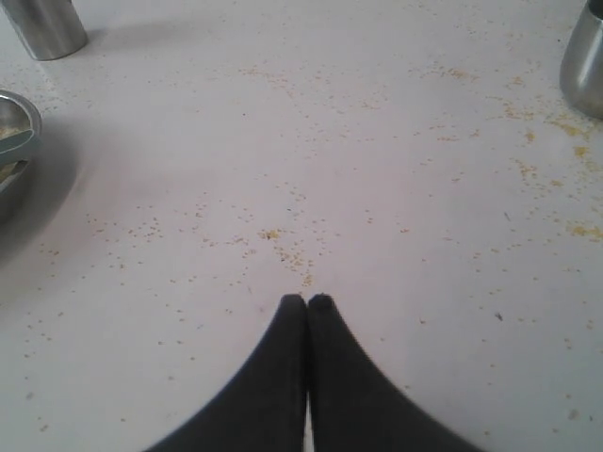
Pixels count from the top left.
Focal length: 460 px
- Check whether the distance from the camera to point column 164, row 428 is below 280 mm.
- Yep
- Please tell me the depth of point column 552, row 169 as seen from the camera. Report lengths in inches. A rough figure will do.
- Around 13 in
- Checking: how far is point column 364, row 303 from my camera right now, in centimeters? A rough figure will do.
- Around 26 cm
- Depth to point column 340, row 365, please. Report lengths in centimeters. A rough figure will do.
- Around 8 cm
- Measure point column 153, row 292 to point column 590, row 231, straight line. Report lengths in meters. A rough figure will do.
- Around 0.26 m
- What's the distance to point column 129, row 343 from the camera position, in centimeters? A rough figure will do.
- Around 25 cm
